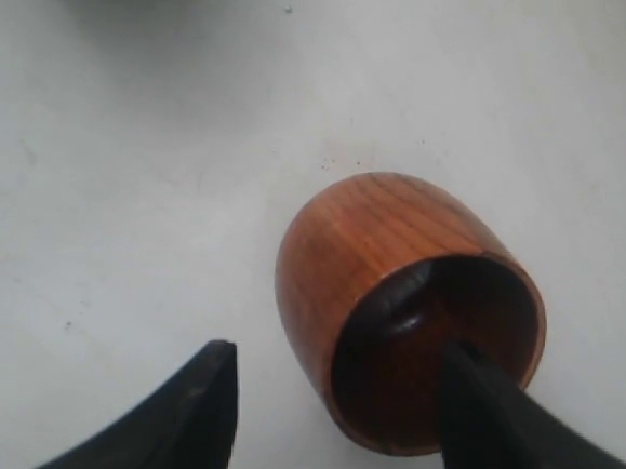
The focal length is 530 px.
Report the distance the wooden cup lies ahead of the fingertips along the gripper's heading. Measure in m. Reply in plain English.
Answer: Around 0.019 meters forward.
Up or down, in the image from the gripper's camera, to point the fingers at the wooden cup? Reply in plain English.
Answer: Looks like up.
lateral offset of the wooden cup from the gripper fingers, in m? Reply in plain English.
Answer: About 0.012 meters to the right, I think.
